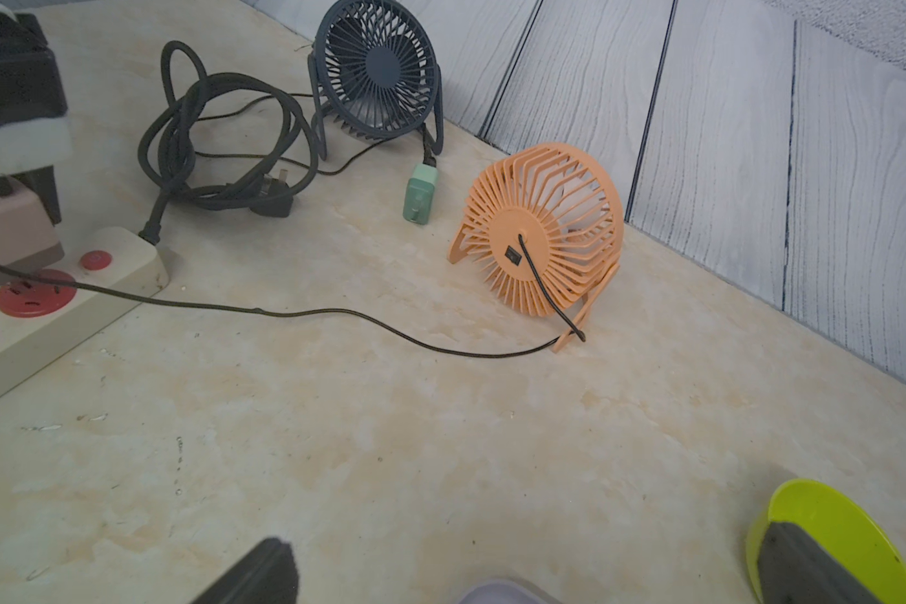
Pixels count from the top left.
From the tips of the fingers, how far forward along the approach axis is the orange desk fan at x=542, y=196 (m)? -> About 0.281 meters.
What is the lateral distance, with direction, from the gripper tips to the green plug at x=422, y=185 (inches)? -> It comes to 3.3 inches left.
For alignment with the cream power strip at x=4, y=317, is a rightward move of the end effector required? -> No
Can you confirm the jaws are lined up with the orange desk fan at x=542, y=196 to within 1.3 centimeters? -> No
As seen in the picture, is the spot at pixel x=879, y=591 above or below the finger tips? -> In the picture, the spot at pixel x=879, y=591 is below the finger tips.
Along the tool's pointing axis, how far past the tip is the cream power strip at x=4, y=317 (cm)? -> The cream power strip at x=4, y=317: 15.9 centimeters.
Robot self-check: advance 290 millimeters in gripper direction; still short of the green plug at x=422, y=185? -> Yes
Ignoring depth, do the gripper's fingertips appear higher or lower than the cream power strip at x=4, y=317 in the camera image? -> The gripper's fingertips are lower in the camera image.
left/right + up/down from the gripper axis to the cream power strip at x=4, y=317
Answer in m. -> Move 0.298 meters left and 0.036 meters down.
